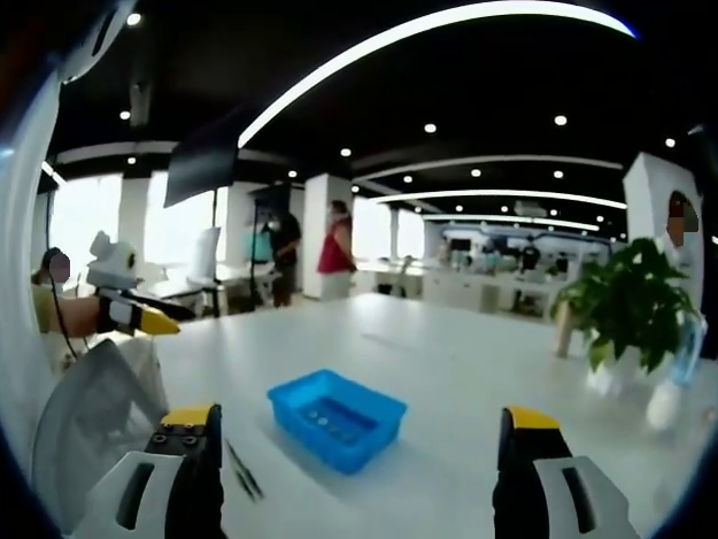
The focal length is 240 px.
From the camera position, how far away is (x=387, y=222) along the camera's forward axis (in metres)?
5.249

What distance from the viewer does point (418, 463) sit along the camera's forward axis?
0.227 meters

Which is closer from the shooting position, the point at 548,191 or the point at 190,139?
the point at 190,139

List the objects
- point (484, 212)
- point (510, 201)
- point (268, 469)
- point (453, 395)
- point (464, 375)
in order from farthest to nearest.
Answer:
point (484, 212)
point (510, 201)
point (464, 375)
point (453, 395)
point (268, 469)

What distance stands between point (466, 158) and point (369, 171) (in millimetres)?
1759

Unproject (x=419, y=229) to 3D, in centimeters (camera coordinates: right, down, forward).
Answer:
(129.0, -86.6, 504.5)

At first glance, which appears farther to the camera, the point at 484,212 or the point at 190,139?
the point at 484,212

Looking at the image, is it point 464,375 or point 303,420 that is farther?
point 464,375

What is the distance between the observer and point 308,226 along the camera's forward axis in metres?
4.367

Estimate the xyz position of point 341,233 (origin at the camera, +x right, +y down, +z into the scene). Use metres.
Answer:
(-0.151, -0.314, 2.135)

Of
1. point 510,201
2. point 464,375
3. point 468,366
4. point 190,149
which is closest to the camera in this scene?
point 464,375

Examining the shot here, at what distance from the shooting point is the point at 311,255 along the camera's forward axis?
430.6cm

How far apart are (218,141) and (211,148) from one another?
0.141 ft

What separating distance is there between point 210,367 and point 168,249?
3.920 m

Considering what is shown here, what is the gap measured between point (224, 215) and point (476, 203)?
508.3 centimetres

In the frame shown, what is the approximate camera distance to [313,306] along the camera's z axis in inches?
41.99

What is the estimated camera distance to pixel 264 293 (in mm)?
2487

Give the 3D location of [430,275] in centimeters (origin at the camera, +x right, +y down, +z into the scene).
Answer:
(84.3, 6.2, 281.0)

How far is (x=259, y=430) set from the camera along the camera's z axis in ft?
0.903

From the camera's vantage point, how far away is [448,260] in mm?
5093

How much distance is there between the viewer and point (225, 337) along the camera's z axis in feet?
2.039

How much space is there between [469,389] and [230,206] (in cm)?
454.8

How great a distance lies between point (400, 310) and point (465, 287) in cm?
172.0
